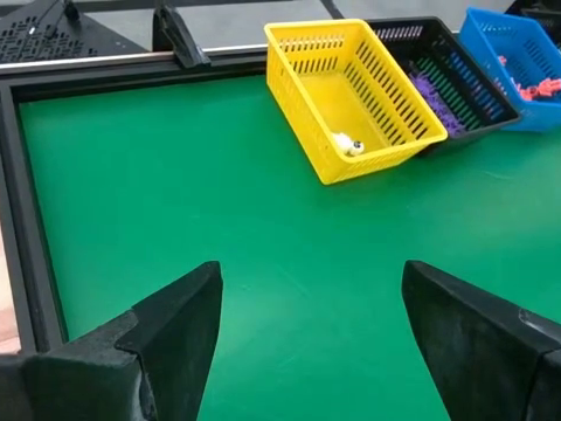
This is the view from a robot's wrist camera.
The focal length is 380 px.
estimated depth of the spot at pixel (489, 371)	6.9 cm
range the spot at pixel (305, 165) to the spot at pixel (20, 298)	22.7 cm
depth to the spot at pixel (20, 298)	21.0 cm
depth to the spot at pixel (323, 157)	30.7 cm
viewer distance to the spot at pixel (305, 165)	33.2 cm
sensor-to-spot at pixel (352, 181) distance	33.9 cm
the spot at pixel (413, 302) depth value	9.9 cm
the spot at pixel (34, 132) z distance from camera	27.4 cm
